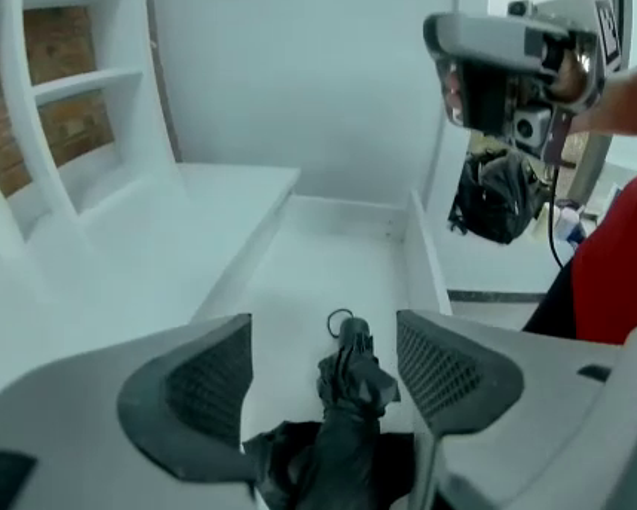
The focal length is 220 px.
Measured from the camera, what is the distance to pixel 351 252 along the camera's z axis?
0.448 metres

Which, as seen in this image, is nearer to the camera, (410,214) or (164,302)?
(164,302)

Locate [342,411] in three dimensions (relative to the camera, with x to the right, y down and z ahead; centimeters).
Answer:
(2.3, 15.8, 21.2)

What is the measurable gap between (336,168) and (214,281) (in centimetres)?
63.5

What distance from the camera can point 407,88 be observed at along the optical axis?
20.56 inches

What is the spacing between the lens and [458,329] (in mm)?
68

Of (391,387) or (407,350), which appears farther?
(391,387)

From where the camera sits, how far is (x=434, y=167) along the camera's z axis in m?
0.655

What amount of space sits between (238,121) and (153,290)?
27.58 inches

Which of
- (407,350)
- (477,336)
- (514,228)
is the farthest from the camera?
(514,228)

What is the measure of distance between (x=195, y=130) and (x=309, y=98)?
0.494 meters

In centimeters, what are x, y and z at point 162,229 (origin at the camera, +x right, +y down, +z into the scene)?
(-24.6, -3.1, 31.3)

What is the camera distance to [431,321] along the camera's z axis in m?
0.078

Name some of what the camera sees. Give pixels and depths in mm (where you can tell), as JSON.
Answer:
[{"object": "open white drawer", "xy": [339, 250], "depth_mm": 453}, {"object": "folded black umbrella", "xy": [345, 430]}]

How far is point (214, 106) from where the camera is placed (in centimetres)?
66.2

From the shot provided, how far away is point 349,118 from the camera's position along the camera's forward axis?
2.034 feet

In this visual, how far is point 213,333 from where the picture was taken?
0.076 metres

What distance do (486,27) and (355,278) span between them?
0.378 meters
